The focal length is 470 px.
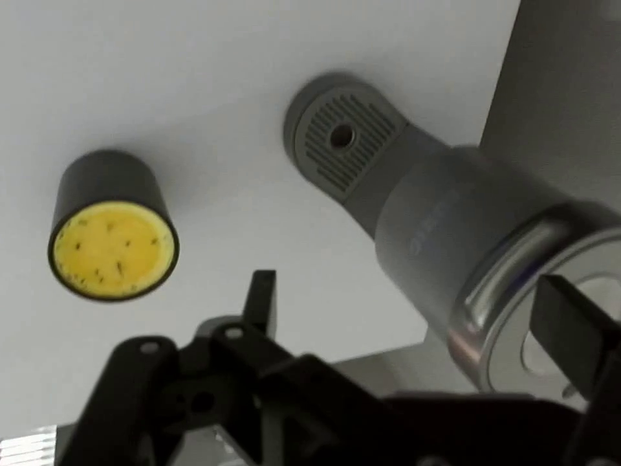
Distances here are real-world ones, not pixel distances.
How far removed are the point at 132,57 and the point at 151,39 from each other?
2.1 centimetres

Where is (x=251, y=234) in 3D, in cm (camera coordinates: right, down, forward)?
(-6.4, 0.2, 51.8)

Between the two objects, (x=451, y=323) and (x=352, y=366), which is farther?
(x=352, y=366)

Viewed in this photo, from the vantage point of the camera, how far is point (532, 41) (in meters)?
0.745

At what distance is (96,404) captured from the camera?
0.090m

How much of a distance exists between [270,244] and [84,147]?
0.210 m

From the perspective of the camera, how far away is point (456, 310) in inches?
9.58

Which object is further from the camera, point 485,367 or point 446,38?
point 446,38

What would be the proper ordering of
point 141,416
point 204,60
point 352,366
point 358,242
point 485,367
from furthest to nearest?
point 352,366, point 358,242, point 204,60, point 485,367, point 141,416

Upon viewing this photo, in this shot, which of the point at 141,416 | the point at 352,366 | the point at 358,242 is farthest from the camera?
the point at 352,366

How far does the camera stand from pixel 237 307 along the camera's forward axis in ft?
1.841

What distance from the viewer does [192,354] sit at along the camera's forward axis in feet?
0.376

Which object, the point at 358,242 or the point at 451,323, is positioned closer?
the point at 451,323

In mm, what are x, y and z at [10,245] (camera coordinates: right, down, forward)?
(-267, 11, 431)

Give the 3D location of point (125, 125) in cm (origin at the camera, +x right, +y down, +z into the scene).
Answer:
(-15.9, -9.3, 41.4)

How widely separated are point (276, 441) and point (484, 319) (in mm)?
156

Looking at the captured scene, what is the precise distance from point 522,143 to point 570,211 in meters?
0.642

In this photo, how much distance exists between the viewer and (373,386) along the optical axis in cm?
116.4

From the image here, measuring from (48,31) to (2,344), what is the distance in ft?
0.999

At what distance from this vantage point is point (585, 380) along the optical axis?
130mm

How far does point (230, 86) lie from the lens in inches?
16.91

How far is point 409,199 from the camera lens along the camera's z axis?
0.287 m

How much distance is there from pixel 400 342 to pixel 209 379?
63.3 centimetres
